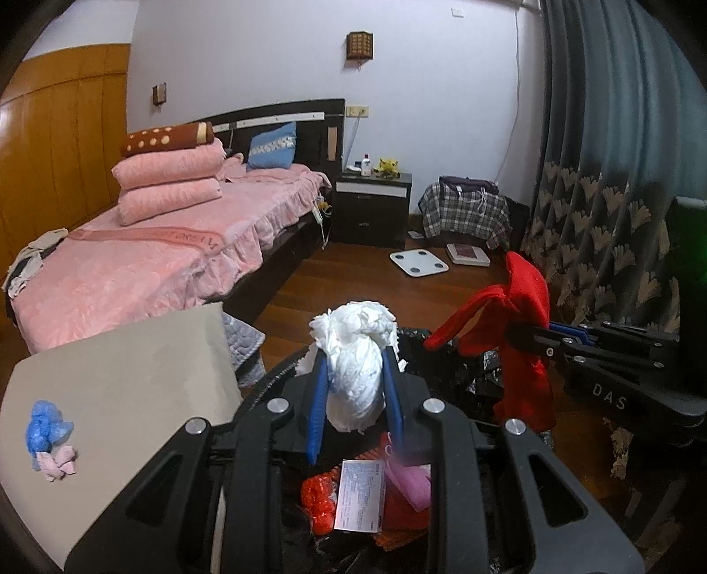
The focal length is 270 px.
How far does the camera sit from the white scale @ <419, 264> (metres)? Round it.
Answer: 1.62
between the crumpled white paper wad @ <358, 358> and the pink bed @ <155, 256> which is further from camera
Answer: pink bed
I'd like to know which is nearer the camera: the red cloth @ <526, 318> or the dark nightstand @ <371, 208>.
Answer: red cloth
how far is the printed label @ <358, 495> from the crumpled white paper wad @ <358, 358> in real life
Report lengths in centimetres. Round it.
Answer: 27
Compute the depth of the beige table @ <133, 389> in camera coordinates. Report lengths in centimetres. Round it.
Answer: 26
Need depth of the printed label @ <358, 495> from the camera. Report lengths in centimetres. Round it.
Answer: 26
